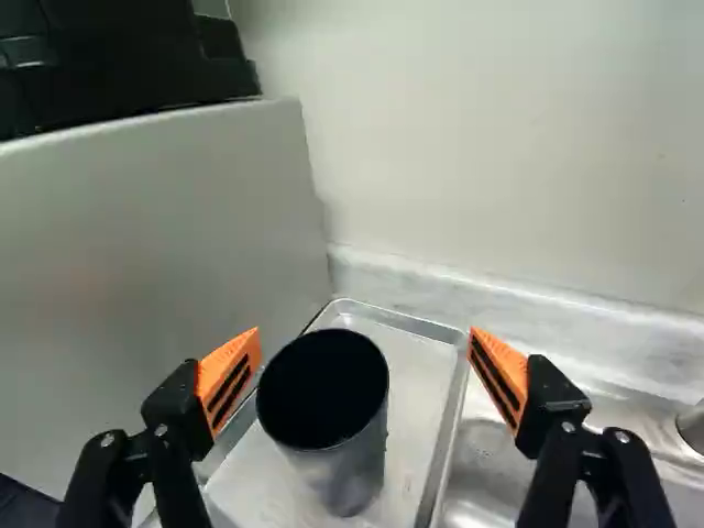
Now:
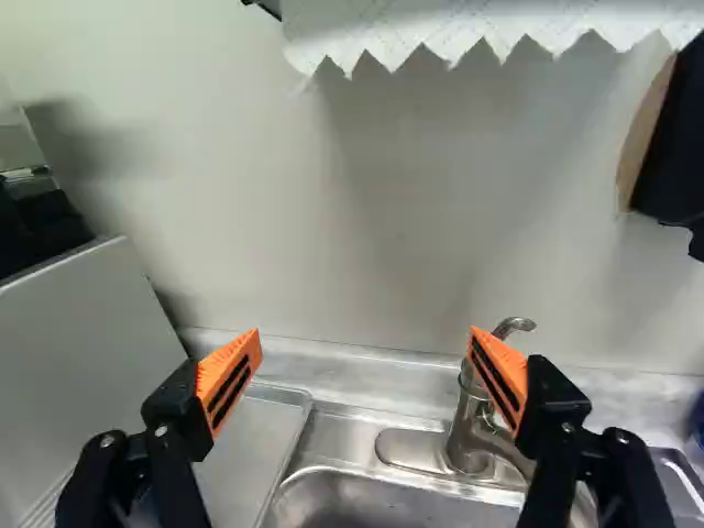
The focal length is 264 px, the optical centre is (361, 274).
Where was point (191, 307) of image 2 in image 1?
[329, 217]
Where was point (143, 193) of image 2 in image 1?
[308, 53]
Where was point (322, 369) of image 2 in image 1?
[485, 306]
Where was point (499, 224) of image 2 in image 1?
out of view
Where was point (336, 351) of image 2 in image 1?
[511, 286]
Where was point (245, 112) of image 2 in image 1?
out of view
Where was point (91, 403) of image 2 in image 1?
[253, 294]
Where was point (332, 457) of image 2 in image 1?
hidden
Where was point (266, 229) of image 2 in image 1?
[471, 99]
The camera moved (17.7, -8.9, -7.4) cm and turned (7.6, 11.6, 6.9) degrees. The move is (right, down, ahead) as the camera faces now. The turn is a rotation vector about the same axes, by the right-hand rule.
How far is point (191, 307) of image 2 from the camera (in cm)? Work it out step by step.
Same point in image 1: (329, 217)
Lens distortion: small
With the camera's turn undone = (329, 217) rotated by (-7.6, -11.6, -6.9) degrees = (269, 259)
Disparity in x = 269 - 191 = 78 px
Pixels from centre = 269 - 361 = -92 px
Depth = (focal length * move right - pixels from centre * move ahead) / disparity = (264 * 17.7 - (-92) * (-7.4)) / 78 = (4672.8 - 680.8) / 78 = 3992 / 78 = 51.2 cm
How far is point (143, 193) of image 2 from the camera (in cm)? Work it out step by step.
Same point in image 1: (308, 53)
Lens distortion: small
With the camera's turn undone = (308, 53) rotated by (-7.6, -11.6, -6.9) degrees = (233, 105)
Disparity in x = 233 - 143 = 90 px
Pixels from centre = 233 - 361 = -128 px
Depth = (focal length * move right - pixels from centre * move ahead) / disparity = (264 * 17.7 - (-128) * (-7.4)) / 90 = (4672.8 - 947.2) / 90 = 3725.6 / 90 = 41.4 cm
